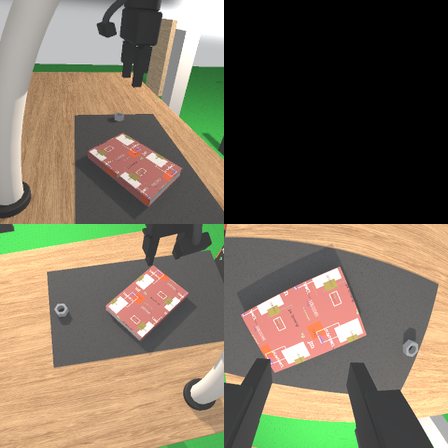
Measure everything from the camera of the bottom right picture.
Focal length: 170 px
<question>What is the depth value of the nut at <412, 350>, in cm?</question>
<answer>43.7 cm.</answer>
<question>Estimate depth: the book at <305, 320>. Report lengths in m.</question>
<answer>Roughly 0.349 m from the viewpoint.</answer>
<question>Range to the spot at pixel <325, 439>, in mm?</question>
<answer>I'd estimate 1768 mm.</answer>
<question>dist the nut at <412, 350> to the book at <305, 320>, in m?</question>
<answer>They're about 0.300 m apart.</answer>
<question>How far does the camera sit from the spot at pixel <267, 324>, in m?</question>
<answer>I'd say 0.340 m.</answer>
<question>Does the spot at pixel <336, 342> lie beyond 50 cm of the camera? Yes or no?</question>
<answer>no</answer>
